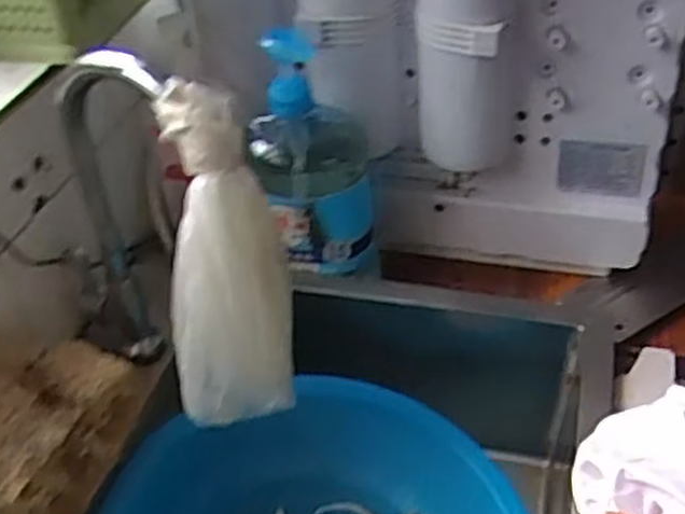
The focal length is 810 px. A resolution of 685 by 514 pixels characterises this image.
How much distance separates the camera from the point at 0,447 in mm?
528

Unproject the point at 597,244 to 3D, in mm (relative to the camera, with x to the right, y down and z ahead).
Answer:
(249, -12, 770)

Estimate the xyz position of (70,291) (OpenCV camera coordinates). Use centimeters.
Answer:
(-22.1, 2.9, 68.7)

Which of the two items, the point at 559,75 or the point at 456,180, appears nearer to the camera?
the point at 559,75

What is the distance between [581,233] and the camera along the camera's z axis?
0.768 m

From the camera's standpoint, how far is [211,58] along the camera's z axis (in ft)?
2.417

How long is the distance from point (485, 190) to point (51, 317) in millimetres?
404

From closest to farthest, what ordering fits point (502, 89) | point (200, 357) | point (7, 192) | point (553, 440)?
point (200, 357), point (7, 192), point (502, 89), point (553, 440)

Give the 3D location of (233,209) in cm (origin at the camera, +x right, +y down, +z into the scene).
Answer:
(-6.5, -2.8, 49.7)

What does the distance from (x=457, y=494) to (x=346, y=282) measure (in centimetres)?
21.5

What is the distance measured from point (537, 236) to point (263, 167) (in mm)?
282

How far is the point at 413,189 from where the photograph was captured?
2.616ft

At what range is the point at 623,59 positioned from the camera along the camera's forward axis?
680mm

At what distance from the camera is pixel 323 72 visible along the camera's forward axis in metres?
0.713

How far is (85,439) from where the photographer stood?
0.601 m

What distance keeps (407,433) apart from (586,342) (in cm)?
18.0

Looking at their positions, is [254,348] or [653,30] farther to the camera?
[653,30]

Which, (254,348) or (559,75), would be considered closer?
(254,348)

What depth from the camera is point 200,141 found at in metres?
0.477

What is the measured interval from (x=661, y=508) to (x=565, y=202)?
1.546 feet

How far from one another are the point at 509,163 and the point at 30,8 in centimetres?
42.6

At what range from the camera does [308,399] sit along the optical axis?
0.718 metres

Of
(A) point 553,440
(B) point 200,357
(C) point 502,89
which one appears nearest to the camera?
(B) point 200,357
